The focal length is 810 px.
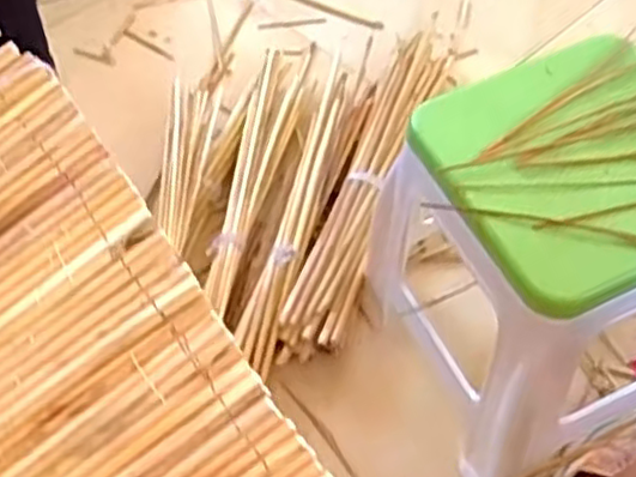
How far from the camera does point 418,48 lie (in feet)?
3.693

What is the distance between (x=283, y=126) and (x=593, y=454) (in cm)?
59.3

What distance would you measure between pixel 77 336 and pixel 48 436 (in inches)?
2.18

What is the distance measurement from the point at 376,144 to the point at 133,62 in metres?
0.434

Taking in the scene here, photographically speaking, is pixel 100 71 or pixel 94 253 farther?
pixel 100 71

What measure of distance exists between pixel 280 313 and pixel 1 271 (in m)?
0.496

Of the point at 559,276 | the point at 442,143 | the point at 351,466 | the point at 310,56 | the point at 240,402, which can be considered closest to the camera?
the point at 240,402

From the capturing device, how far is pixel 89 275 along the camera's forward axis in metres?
0.448

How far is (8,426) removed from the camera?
0.443 metres

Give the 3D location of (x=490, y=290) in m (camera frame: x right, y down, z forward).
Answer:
(0.144, 0.044, 0.668)

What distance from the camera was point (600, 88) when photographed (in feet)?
2.336

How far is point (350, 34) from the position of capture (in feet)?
4.119

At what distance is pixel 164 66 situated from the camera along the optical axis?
1255mm

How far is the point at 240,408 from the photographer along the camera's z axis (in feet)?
1.387

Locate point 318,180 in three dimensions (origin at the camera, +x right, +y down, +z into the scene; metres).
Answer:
(0.001, -0.075, 1.057)

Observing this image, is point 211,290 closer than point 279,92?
Yes

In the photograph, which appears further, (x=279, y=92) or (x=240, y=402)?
(x=279, y=92)

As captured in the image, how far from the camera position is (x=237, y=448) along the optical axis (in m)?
0.418

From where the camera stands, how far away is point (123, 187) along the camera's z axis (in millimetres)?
456

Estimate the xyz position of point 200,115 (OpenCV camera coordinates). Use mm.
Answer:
(-153, -161, 1072)

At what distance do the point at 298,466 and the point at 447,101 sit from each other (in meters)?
0.405

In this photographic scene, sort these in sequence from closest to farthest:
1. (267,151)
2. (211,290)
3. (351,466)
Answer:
1. (351,466)
2. (211,290)
3. (267,151)

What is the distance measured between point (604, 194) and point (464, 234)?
0.118 m
